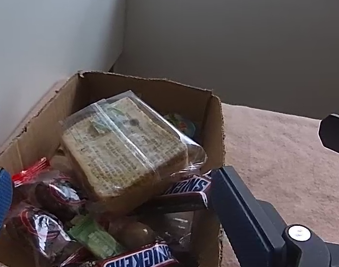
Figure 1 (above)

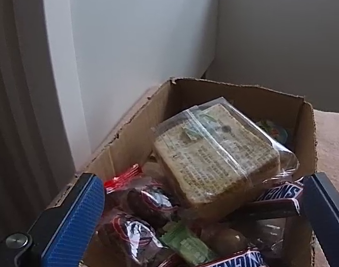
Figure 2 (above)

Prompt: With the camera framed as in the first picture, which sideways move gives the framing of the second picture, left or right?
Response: left

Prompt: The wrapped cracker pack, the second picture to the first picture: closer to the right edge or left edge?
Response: left edge

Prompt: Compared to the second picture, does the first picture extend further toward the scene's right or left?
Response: right

